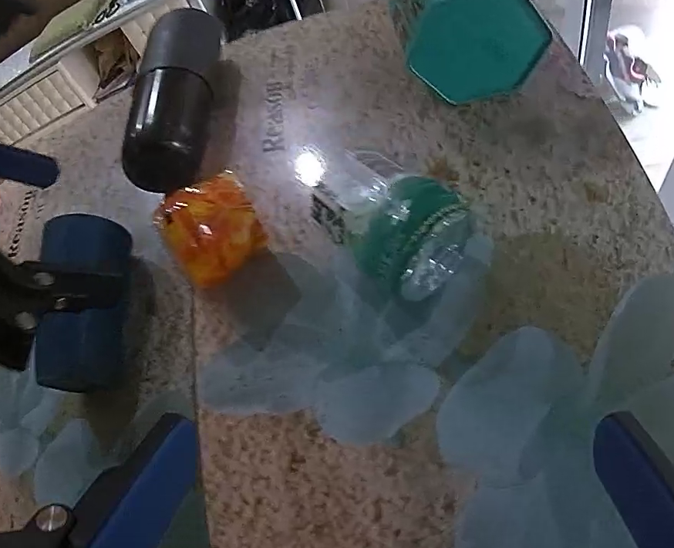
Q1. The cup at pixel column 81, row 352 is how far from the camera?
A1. Roughly 27.9 cm from the viewpoint.

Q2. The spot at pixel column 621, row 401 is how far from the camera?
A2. Roughly 21.8 cm from the viewpoint.

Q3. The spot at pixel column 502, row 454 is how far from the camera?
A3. Roughly 22.7 cm from the viewpoint.

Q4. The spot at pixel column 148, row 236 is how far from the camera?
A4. Roughly 36.8 cm from the viewpoint.

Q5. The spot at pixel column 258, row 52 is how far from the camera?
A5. Roughly 43.9 cm from the viewpoint.

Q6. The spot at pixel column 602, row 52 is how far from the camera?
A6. Roughly 94.7 cm from the viewpoint.

